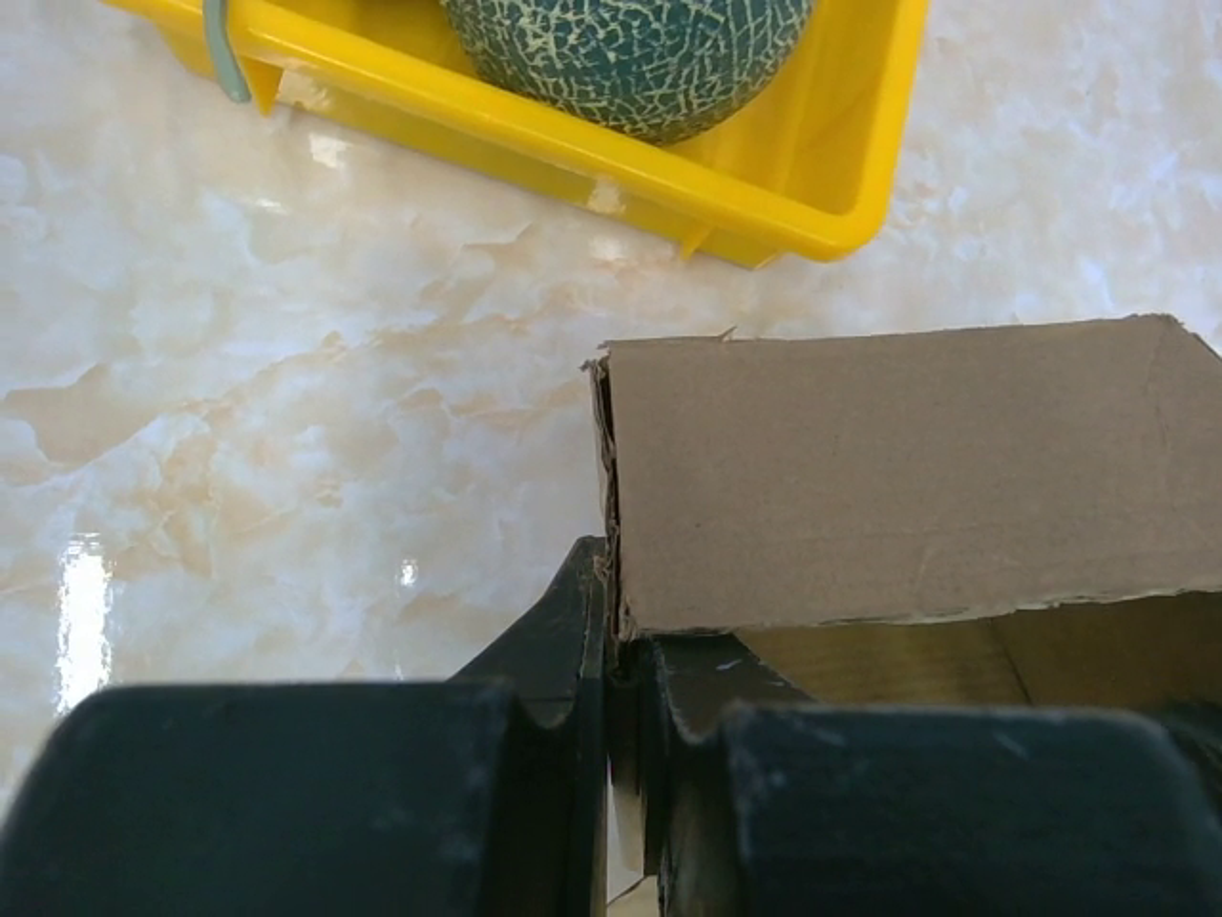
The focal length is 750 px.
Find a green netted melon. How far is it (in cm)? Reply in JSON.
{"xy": [655, 71], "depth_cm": 19.7}
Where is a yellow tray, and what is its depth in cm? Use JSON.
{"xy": [791, 176], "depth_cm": 28.8}
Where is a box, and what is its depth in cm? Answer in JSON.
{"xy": [948, 516], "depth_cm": 10.3}
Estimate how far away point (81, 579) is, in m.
0.227
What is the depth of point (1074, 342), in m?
0.129
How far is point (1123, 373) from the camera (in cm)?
12.3
